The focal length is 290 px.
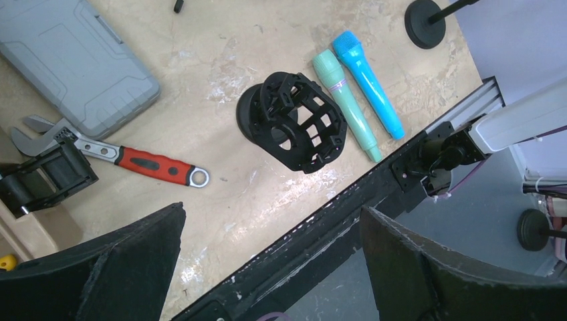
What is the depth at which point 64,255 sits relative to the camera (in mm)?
82

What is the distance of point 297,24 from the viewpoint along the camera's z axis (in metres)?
0.533

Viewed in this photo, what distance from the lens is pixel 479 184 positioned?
690 mm

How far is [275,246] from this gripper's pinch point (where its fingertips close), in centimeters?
37.8

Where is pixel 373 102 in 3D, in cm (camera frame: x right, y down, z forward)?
(16.8, -11.9, 56.4)

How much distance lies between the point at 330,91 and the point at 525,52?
489 millimetres

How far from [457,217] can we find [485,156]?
0.766 ft

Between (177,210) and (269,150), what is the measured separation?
0.157 meters

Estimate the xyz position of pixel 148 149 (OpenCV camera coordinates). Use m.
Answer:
(-0.213, -0.021, 0.437)

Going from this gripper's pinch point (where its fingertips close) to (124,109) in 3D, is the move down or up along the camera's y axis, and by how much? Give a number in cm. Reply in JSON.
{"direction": "up", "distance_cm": 9.7}

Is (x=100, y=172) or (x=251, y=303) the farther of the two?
(x=251, y=303)

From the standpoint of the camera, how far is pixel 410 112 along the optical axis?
2.064ft

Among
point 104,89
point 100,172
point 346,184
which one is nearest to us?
point 104,89

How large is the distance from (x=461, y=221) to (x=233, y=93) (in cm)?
58.9

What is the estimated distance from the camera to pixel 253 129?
273 mm

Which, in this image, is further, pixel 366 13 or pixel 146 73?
pixel 366 13

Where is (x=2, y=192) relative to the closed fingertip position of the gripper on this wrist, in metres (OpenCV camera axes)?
(-0.241, 0.002, 0.100)

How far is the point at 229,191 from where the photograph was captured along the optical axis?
48.0cm

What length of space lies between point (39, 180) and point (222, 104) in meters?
0.268

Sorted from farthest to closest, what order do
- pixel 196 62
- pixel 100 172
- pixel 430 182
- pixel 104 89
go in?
1. pixel 430 182
2. pixel 196 62
3. pixel 100 172
4. pixel 104 89

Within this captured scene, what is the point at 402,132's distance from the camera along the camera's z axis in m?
0.583

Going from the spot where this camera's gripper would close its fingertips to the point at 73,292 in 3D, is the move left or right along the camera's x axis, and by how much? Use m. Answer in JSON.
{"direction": "left", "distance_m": 0.043}

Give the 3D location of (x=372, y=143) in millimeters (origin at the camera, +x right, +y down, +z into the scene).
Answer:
(162, -38, 551)

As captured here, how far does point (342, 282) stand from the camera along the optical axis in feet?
1.794

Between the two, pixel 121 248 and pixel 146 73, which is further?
pixel 146 73

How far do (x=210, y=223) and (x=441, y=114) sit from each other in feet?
1.843

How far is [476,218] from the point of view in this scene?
0.684m
